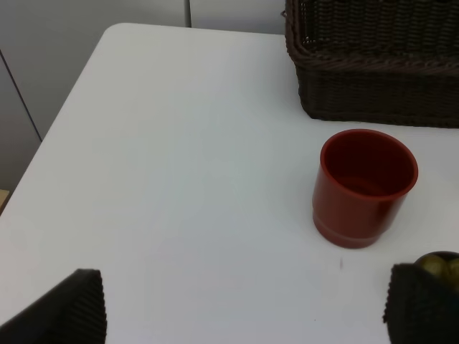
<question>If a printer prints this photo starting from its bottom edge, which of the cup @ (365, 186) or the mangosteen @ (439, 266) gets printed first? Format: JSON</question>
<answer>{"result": "the mangosteen"}</answer>
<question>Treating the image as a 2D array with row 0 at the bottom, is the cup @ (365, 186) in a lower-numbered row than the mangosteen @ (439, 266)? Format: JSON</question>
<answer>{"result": "no"}</answer>
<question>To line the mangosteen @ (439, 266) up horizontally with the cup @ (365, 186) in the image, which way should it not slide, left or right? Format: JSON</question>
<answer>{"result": "right"}</answer>
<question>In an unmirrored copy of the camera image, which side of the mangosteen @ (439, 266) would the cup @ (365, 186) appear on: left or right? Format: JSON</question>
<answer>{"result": "left"}</answer>
